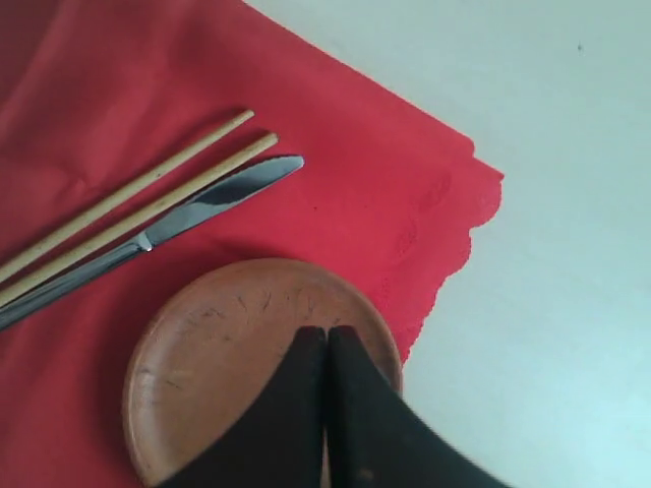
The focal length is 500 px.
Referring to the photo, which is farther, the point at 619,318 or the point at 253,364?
the point at 619,318

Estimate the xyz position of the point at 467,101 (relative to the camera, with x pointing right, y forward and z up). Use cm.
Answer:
(9.2, 32.2, 7.9)

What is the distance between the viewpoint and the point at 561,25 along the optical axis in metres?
0.34

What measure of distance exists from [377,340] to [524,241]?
11.9cm

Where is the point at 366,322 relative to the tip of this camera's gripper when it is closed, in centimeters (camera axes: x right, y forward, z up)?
(2.3, 16.7, -2.3)

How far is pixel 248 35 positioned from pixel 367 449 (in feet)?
0.86

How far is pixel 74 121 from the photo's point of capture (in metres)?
0.27

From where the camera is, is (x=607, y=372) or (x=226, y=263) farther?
(x=607, y=372)

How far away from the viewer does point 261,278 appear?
0.919 ft

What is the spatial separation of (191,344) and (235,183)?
0.301 feet

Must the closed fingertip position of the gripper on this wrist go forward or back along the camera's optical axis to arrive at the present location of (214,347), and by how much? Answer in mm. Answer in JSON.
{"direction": "forward", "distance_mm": 156}

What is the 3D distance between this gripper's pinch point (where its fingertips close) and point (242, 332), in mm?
168

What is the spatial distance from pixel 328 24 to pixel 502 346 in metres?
0.23

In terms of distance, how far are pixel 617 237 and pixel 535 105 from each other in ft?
0.34

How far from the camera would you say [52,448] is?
261 millimetres

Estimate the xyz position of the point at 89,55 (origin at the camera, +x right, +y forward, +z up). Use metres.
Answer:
(-0.126, 0.273, 0.091)

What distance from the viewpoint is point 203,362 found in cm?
27.5

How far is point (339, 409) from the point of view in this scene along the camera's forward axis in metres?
0.09

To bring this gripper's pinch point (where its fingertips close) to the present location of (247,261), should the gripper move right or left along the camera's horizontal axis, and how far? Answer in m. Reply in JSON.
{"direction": "left", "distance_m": 0.044}

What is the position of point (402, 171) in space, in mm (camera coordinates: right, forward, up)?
(49, 309, 33)

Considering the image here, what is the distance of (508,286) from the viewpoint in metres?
0.32

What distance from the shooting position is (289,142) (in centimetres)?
29.5

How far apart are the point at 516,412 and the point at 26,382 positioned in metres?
0.28

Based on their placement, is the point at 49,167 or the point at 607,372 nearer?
the point at 49,167

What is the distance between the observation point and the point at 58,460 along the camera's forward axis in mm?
261
